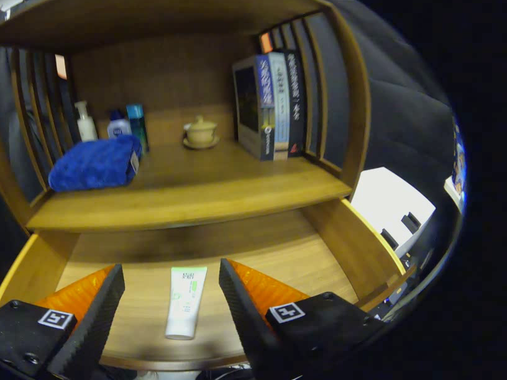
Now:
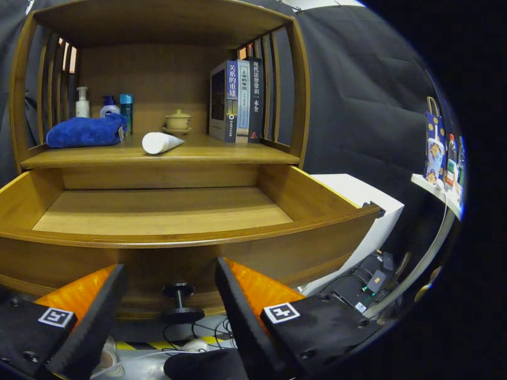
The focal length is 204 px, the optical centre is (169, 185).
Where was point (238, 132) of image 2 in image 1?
[277, 147]
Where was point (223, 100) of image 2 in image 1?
[255, 108]
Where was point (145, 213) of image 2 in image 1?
[176, 263]
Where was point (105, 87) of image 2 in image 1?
[108, 98]
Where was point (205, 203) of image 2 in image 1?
[242, 242]
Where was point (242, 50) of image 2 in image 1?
[266, 36]
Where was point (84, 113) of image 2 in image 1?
[90, 134]
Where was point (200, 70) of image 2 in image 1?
[219, 63]
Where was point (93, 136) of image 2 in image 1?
[101, 180]
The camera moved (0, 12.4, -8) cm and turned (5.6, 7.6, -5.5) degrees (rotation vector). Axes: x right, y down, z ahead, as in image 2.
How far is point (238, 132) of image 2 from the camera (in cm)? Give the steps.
Match in image 1: (277, 147)
Lens distortion: too large to triangulate
Depth ≈ 48.6 cm
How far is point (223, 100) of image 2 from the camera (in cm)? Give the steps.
Match in image 1: (255, 108)
Lens distortion: too large to triangulate
Depth ≈ 47.7 cm
